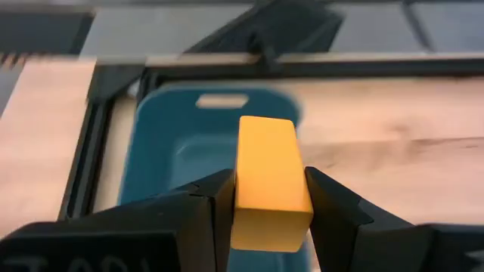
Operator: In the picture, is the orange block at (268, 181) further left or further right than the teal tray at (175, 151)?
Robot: right
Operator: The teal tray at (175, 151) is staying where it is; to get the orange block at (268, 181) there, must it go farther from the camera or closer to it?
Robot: farther
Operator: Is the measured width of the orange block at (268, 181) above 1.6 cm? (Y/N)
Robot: Y
